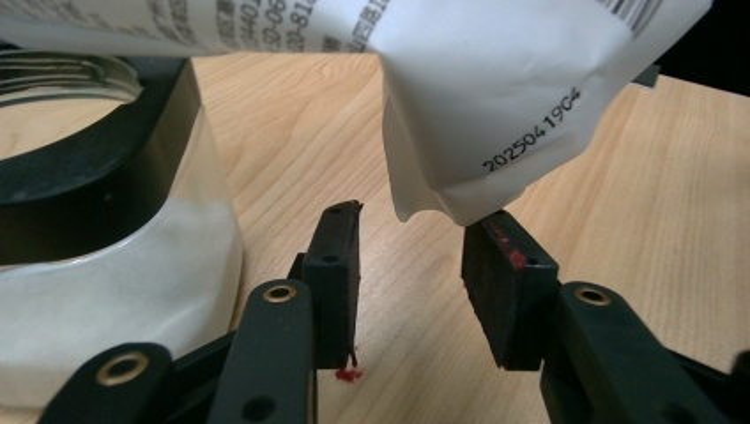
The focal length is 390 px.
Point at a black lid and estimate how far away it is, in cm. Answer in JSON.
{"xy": [84, 188], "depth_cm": 6.4}
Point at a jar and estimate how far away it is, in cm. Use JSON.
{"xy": [121, 246], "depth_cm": 7.9}
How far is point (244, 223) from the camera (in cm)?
17.0
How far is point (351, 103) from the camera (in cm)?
25.2
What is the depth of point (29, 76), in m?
0.10
